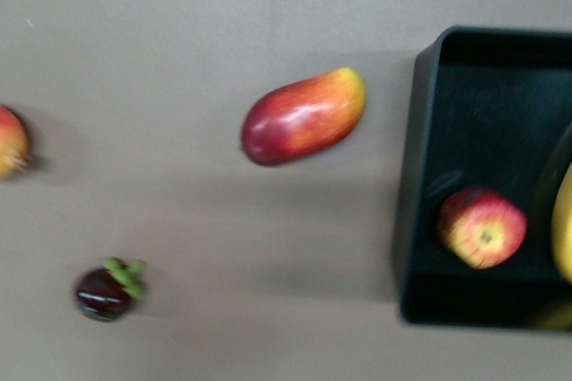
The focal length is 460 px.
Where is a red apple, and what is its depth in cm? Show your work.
Location: (481, 226)
Edge pixels: (448, 199), (513, 253)
Apparent span = √((513 - 448)² + (253 - 199)²) = 85 px
Real span ≈ 7.4 cm
Distance = focal length × real span / apparent span = 460 × 7.4 / 85 = 40.0 cm
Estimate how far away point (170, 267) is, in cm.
49.6
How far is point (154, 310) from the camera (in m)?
0.52
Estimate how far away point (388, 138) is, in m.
0.44
